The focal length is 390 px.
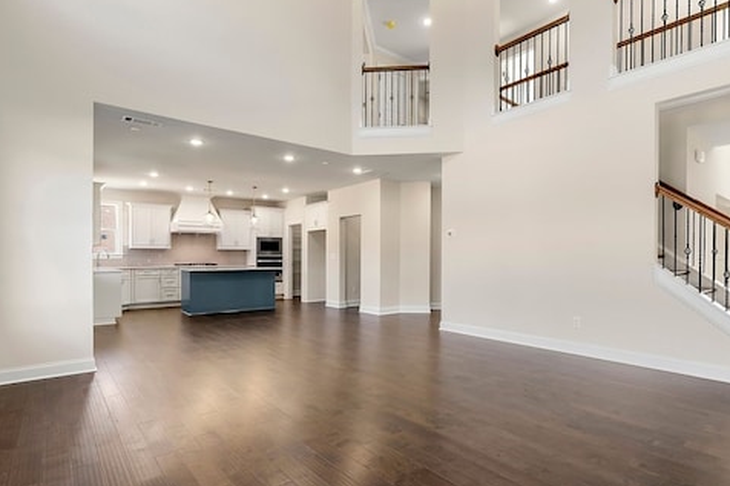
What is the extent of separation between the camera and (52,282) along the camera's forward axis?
3671 mm

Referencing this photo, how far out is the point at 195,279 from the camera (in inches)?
306

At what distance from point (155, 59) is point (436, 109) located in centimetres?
367

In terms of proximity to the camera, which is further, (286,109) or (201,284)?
(201,284)

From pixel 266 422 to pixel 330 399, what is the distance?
1.84ft

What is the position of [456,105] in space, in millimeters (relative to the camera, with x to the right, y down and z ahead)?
(1370, -2041, 5848)

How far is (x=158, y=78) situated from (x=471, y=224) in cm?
427

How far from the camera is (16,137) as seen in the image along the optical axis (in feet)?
11.7

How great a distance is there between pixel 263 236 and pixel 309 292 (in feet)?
7.13

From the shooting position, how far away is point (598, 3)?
4.36m

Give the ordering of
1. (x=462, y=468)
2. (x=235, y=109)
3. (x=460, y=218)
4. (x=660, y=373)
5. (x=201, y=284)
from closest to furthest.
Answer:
(x=462, y=468), (x=660, y=373), (x=235, y=109), (x=460, y=218), (x=201, y=284)

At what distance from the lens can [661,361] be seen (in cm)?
371

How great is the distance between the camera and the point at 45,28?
3.71 meters

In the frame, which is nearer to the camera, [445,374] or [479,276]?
[445,374]

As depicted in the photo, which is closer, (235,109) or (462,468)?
(462,468)

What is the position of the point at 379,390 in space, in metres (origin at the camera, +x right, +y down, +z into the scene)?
(0.13, 1.22, 3.17)

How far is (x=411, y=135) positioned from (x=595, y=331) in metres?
3.64

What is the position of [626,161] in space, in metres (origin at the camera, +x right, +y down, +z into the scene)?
(2.78, -0.85, 4.08)

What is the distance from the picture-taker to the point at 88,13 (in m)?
3.91

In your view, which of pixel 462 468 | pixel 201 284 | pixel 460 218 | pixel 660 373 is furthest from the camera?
pixel 201 284

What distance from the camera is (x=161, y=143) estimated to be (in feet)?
18.0

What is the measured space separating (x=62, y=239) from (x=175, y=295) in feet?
20.1

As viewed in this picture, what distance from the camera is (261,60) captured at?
5.03m
